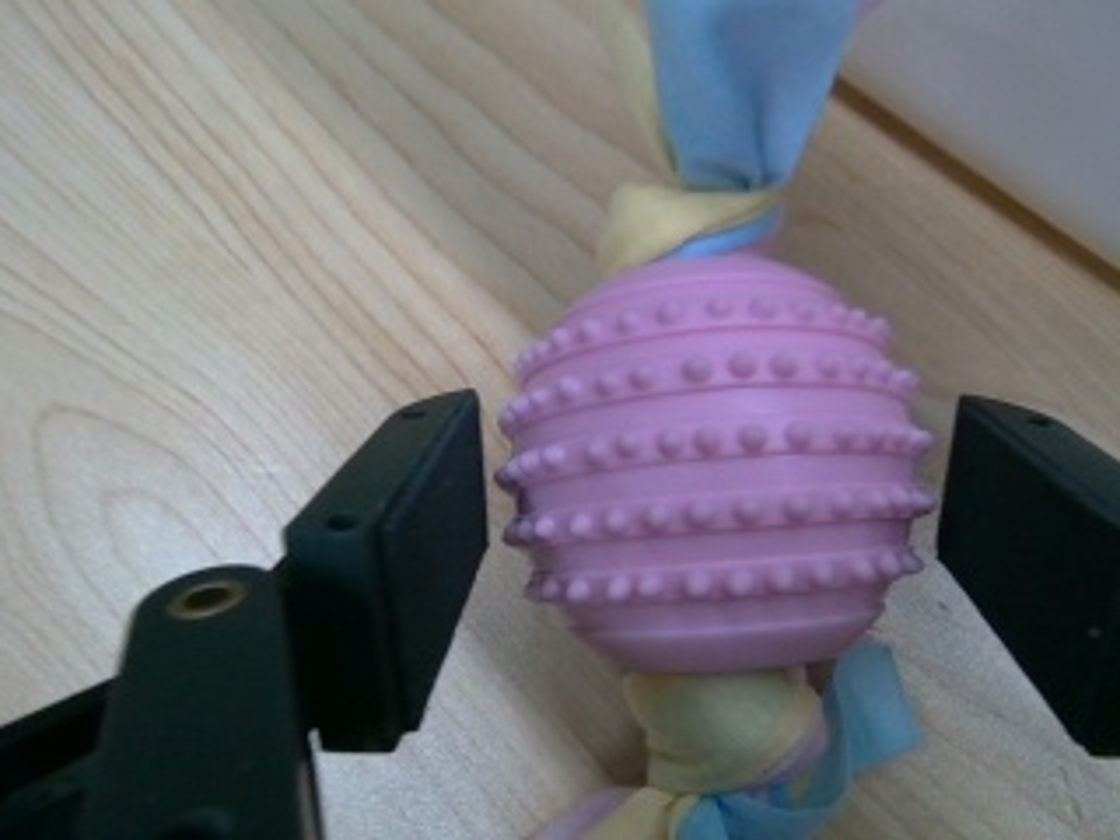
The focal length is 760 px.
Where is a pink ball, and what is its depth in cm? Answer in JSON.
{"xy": [712, 432], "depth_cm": 7.2}
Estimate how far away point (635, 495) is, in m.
0.07
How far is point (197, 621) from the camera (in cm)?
6.1
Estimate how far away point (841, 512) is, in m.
0.07
